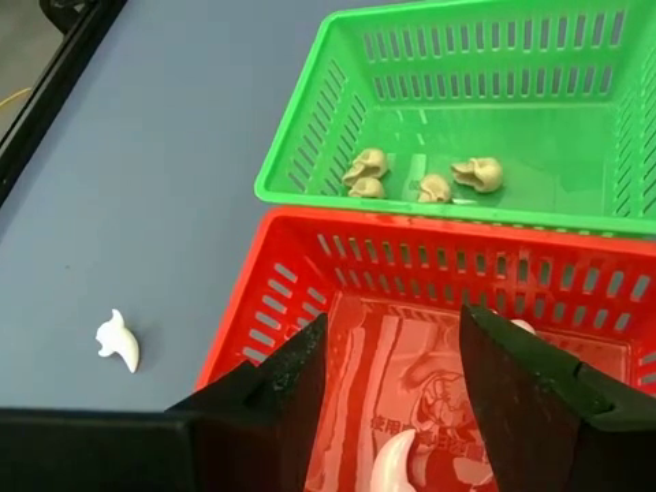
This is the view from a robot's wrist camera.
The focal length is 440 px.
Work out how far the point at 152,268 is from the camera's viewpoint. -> It's 26.5 cm away.
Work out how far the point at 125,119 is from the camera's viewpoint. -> It's 34.7 cm away.
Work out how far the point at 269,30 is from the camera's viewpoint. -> It's 33.5 cm away.
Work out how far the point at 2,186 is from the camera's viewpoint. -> It's 35.1 cm away.
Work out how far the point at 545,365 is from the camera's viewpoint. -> It's 7.0 cm away.
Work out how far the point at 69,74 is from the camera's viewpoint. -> It's 39.9 cm away.
